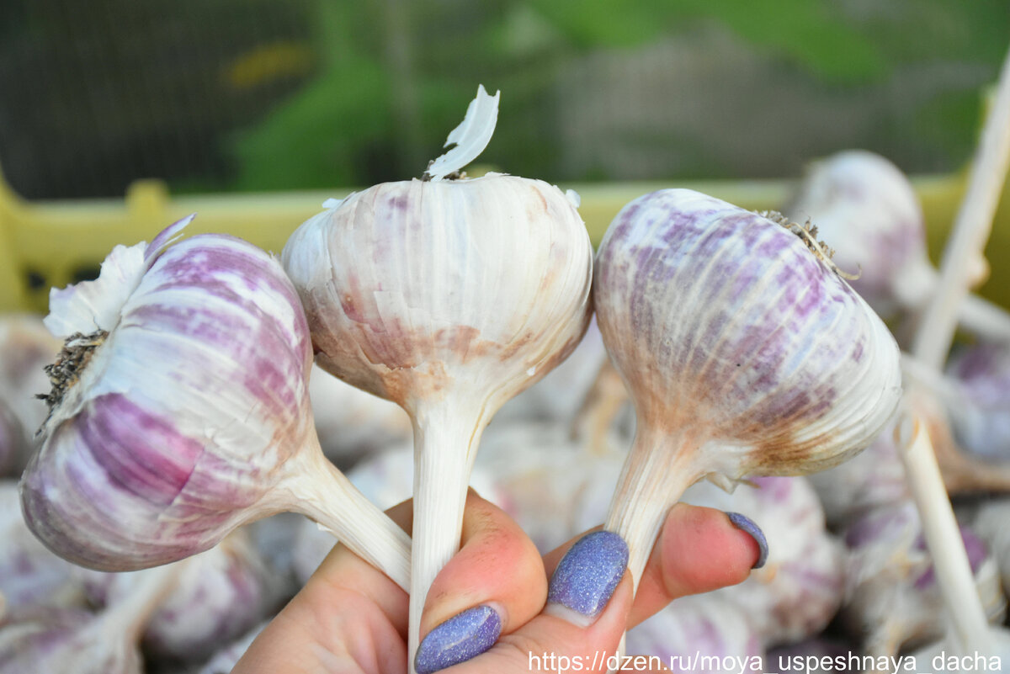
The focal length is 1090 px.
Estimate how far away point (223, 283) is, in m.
0.189
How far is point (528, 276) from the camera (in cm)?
20.3
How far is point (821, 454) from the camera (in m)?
0.211
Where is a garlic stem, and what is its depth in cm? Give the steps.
Pixel: (943, 538)
Edge pixels: (905, 416), (981, 653)
Span in pixels = sqrt((981 - 905)**2 + (653 - 416)**2) = 249 px
True span ~ 6.0 cm
Depth = focal length * true span / span in pixels = 1090 * 6.0 / 249 = 26.3 cm
